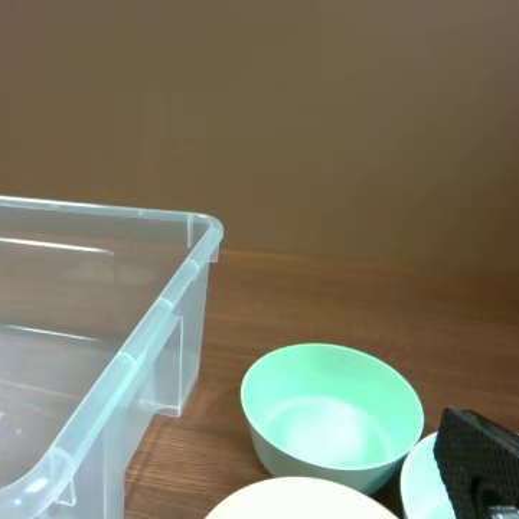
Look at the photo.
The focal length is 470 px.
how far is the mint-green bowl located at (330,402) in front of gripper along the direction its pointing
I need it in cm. Estimated 21.3 cm.
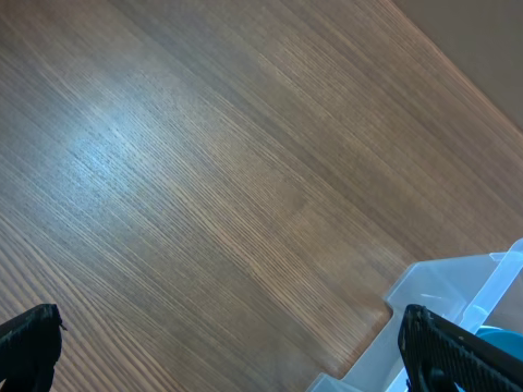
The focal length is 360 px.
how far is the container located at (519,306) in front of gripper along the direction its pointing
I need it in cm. Estimated 18.3 cm.
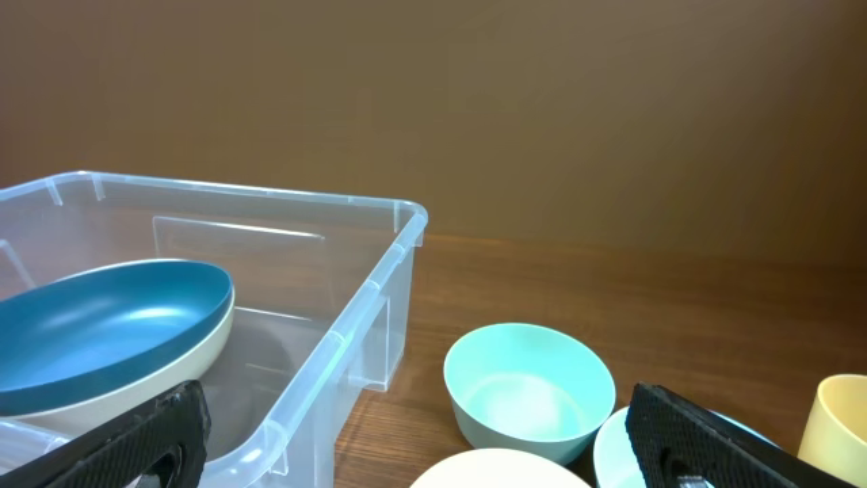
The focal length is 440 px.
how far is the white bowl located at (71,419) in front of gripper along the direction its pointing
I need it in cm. Estimated 11.9 cm.
